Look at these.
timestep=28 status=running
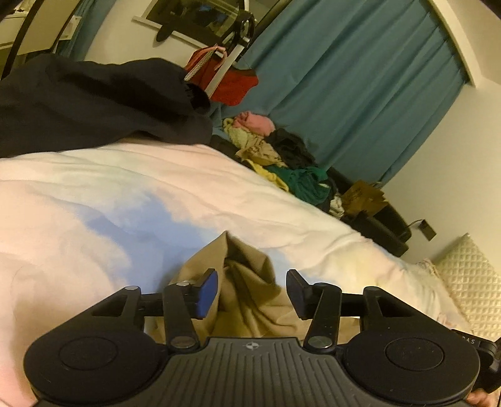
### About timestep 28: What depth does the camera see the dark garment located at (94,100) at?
~25.8cm

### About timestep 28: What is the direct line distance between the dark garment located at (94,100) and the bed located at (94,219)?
~19.4cm

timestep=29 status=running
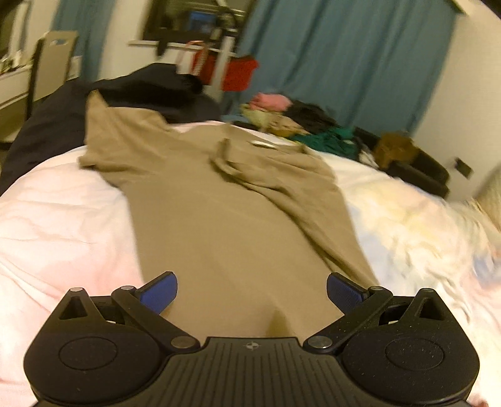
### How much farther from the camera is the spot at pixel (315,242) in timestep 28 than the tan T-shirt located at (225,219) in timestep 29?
18.6cm

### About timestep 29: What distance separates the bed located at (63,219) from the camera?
~21.8cm

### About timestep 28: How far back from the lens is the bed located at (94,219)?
~21.0cm

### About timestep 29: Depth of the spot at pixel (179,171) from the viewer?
~34.8cm

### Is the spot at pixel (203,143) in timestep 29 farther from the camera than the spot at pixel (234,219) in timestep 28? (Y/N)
Y

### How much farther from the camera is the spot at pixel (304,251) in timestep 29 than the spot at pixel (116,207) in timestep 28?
5.7cm

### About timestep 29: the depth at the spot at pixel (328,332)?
~6.5cm

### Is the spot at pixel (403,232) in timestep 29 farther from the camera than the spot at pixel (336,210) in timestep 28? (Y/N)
N

